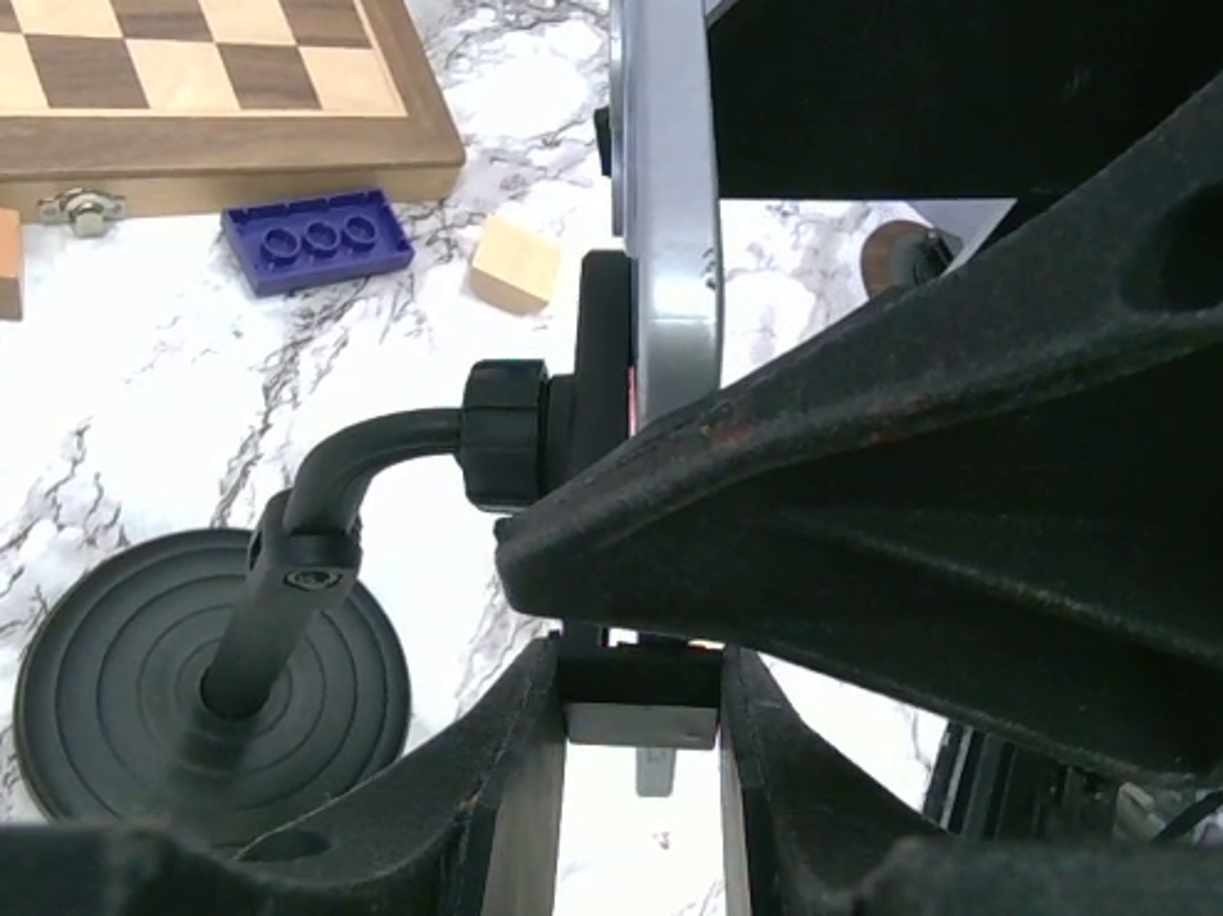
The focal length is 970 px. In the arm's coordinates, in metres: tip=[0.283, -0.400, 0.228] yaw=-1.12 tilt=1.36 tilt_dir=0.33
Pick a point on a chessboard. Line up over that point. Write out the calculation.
Chessboard: pixel (154, 75)
Where the gripper would land: (646, 668)
Gap right in the picture ≈ -0.117 m
Gap up in the picture ≈ 0.253 m
Picture right, in the arm's axes = (cos(yaw), sin(yaw)) = (cos(-1.12), sin(-1.12)) = (0.436, -0.900)
Picture up, in the arm's axes = (-sin(yaw), cos(yaw)) = (0.900, 0.436)
Move = gap right × picture right + gap up × picture up = -0.117 × (0.436, -0.900) + 0.253 × (0.900, 0.436) = (0.177, 0.216) m
Goal = tip + move = (0.283, -0.400) + (0.177, 0.216) = (0.460, -0.184) m
Length of the move = √(0.177² + 0.216²) = 0.279 m
Lined up before the move (within 0.02 m)? 0.279 ≥ 0.02, so no
